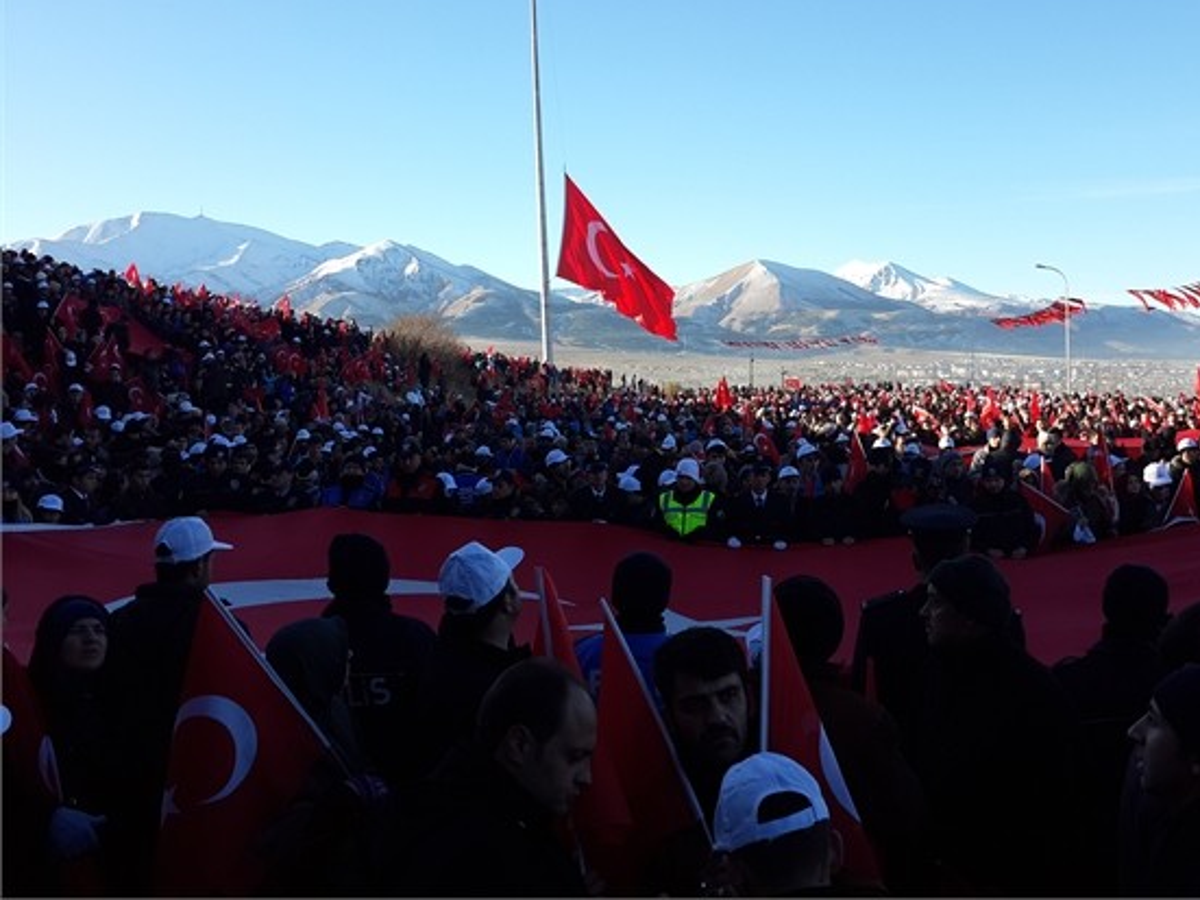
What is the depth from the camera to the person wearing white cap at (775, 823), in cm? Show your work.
Edge pixels: (775, 752), (775, 896)
Physical size across the line of sight ≈ 27.1 cm
Size in the image = 896 - 752 = 144 px
Focal length ≈ 1100 px
Distance = focal length × physical size / size in the image = 1100 × 27.1 / 144 = 207.0 cm
